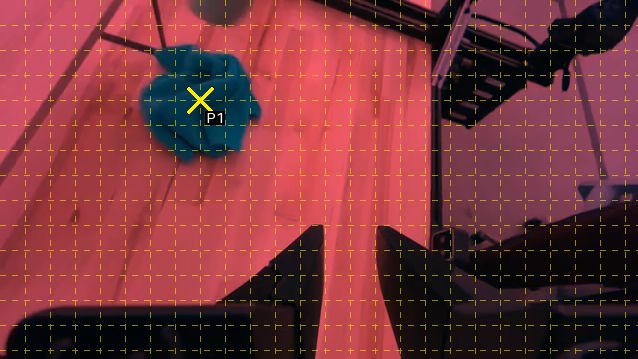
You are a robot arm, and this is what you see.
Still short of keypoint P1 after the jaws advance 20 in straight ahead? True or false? false
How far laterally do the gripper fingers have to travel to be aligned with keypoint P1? left: 6.3 in
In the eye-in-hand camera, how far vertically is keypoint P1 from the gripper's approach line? up: 0.6 in
